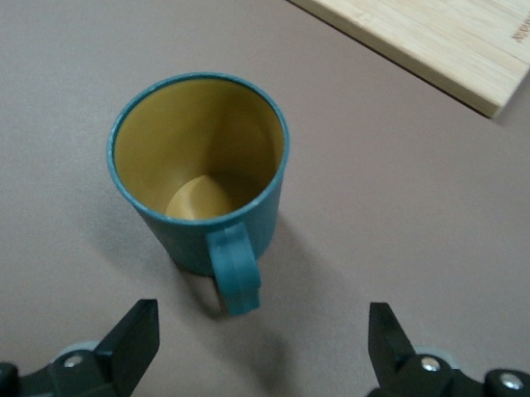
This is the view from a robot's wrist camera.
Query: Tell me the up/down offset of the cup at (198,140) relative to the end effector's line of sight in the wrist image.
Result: 8.2cm up
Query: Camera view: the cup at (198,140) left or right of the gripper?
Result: left
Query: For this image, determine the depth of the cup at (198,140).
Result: about 22.8cm
